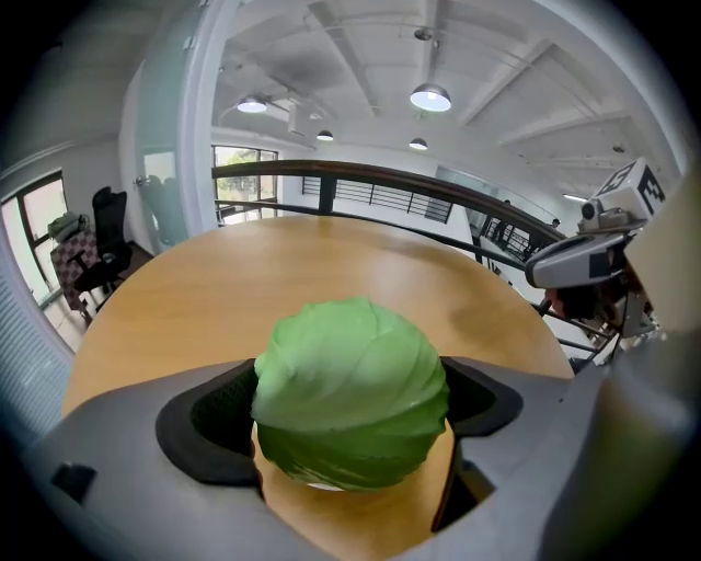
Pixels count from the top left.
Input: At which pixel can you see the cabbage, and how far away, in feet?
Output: 351,392, 0.2 feet
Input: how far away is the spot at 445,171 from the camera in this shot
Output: 16.0 feet
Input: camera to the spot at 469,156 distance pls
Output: 13.6 feet
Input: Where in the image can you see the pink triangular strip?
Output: I don't see the pink triangular strip anywhere in the frame.
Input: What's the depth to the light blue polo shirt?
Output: I can't find the light blue polo shirt in this picture.
